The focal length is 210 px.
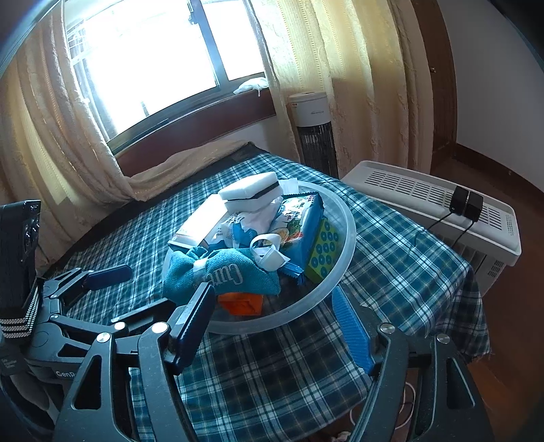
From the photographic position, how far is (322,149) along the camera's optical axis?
2.088 ft

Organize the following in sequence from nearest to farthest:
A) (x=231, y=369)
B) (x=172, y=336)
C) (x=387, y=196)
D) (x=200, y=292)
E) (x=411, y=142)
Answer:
(x=172, y=336)
(x=200, y=292)
(x=231, y=369)
(x=387, y=196)
(x=411, y=142)

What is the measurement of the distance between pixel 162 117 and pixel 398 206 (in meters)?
0.776

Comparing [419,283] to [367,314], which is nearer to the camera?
[367,314]

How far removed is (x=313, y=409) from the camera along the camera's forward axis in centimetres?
11.1

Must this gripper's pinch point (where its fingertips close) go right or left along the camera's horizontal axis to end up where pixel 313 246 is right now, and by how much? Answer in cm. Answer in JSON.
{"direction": "right", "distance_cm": 3.7}

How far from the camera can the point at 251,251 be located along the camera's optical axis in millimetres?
162

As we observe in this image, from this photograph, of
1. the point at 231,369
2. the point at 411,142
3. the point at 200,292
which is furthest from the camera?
the point at 411,142

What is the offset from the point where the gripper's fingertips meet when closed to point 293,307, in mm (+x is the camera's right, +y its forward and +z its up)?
(15, 20, -21)

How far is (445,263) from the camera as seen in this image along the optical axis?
159mm

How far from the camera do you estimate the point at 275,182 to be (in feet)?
0.703

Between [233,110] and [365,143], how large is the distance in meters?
0.572

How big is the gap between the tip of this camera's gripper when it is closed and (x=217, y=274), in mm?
45

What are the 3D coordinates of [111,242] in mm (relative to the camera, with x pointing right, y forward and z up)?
(-413, 420, -30)

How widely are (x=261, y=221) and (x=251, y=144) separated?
0.480m

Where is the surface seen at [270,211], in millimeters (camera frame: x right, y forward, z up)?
(-2, 227, 20)

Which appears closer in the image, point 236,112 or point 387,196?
point 387,196

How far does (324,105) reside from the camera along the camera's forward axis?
0.528 meters

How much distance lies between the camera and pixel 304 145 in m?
0.624

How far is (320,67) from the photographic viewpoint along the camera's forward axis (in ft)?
1.655

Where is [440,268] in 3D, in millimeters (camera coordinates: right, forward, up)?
(168, 158, -38)

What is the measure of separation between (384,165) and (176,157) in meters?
0.640

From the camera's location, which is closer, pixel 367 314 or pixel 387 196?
pixel 367 314

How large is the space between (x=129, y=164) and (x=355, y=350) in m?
0.701

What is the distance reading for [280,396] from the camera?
4.92 inches

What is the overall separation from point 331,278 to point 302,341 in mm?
59

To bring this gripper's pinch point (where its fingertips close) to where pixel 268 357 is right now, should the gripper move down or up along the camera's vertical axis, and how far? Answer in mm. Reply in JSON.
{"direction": "down", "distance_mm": 71}
